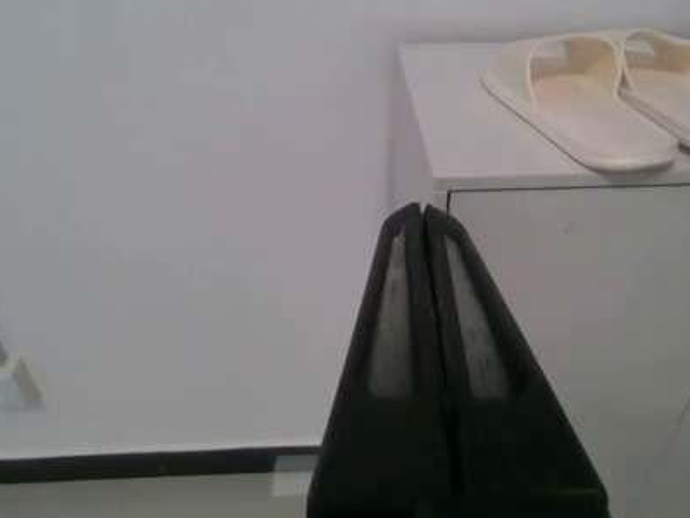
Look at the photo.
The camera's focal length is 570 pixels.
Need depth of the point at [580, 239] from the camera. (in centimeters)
Approximately 33.4 cm
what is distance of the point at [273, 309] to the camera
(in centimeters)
Approximately 69.5 cm
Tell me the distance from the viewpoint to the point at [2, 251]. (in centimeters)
Approximately 63.0 cm
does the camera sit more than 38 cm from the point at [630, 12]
Yes
